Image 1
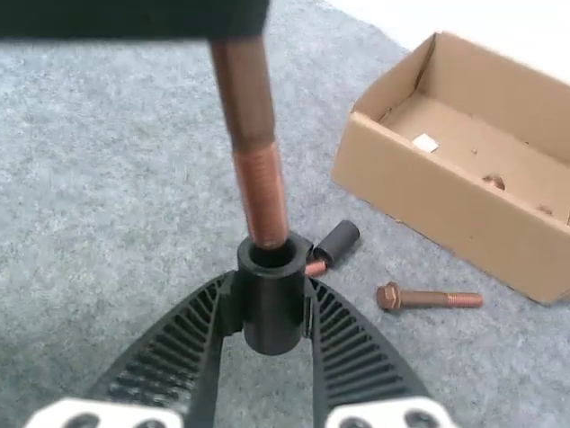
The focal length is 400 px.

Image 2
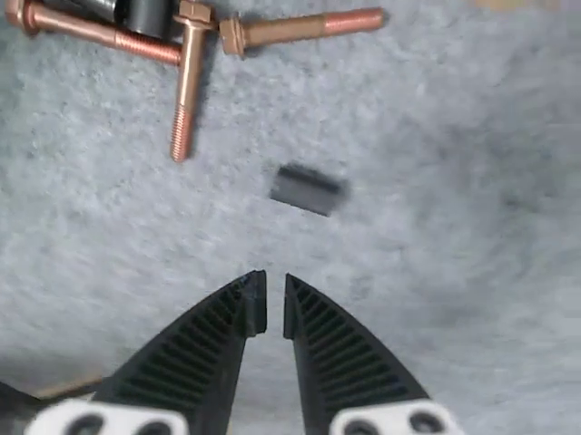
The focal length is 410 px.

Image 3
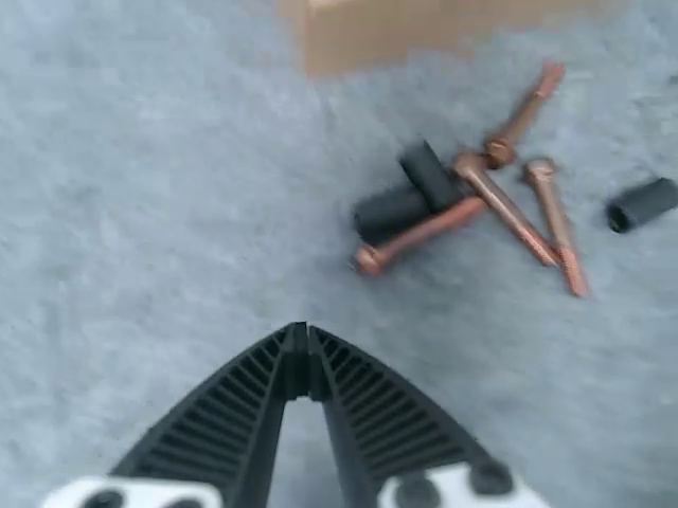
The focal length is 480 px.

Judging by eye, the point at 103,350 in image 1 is 23 centimeters from the camera.
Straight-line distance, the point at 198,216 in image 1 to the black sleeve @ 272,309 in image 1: 19 centimeters.
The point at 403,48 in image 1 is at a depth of 50 centimeters.
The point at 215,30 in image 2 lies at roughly 19 centimeters from the camera.
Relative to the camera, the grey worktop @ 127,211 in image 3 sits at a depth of 24 centimeters.
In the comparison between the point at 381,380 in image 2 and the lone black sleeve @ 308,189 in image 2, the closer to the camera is the point at 381,380 in image 2.
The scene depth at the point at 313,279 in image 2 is 25 centimeters.
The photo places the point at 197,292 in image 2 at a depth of 25 centimeters.
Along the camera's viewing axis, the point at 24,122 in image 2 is 21 centimeters out.
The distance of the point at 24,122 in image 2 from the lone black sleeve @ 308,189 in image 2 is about 15 centimeters.
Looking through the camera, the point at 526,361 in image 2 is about 28 centimeters away.
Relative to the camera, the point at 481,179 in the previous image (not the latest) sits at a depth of 23 centimeters.
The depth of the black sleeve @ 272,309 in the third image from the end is 12 centimeters.
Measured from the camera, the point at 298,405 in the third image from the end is 23 centimeters away.
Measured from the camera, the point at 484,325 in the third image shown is 25 centimeters away.
